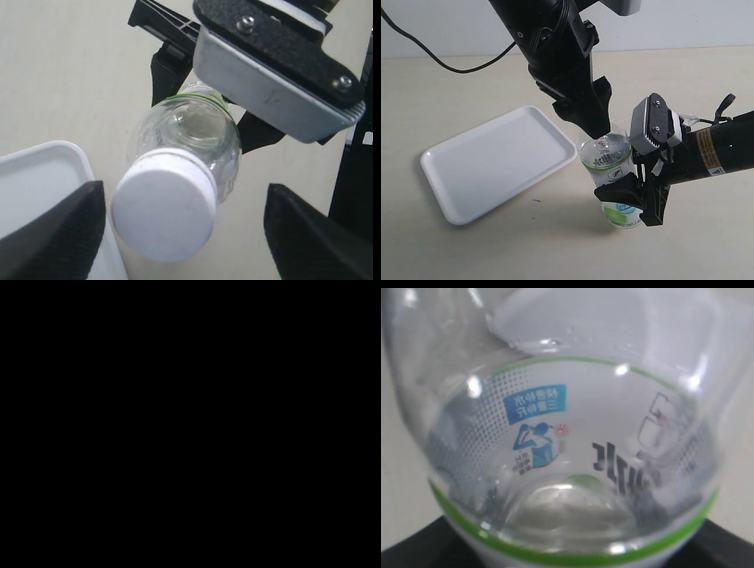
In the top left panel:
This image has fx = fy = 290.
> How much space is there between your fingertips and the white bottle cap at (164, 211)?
Approximately 0.8 in.
